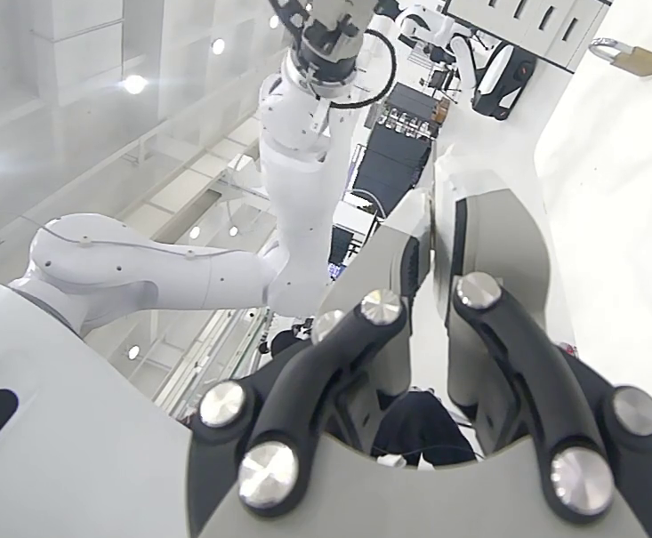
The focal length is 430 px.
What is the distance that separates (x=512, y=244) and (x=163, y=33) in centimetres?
488.5

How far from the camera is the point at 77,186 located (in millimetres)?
4320

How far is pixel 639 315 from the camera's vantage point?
0.834 ft

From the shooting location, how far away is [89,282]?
22.38 inches

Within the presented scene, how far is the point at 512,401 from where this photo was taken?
7.6 centimetres

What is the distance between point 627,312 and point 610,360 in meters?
0.04

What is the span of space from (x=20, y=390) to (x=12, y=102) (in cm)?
389.8

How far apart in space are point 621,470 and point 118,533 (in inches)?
17.63

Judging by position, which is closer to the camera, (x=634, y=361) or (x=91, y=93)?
(x=634, y=361)

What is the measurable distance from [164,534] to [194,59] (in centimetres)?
512.8

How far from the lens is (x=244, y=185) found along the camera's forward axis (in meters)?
5.82

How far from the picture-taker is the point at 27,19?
311.4 centimetres

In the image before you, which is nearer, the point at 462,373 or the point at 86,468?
the point at 462,373

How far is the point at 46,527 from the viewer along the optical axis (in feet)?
1.27

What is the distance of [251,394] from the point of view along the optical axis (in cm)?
8.1

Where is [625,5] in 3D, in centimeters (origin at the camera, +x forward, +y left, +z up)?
(38.3, -33.9, 29.4)

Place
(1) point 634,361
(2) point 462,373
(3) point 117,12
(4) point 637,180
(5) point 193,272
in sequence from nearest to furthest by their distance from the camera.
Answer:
(2) point 462,373
(1) point 634,361
(4) point 637,180
(5) point 193,272
(3) point 117,12

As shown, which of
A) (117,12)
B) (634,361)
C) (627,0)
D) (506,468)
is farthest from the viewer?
(117,12)

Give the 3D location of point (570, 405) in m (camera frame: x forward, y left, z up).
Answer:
(0.065, -0.039, -0.022)

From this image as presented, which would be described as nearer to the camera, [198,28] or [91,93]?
[91,93]

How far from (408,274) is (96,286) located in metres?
0.56

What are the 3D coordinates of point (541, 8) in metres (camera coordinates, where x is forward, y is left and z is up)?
(1.442, -0.863, 1.041)

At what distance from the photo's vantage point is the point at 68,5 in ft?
10.55
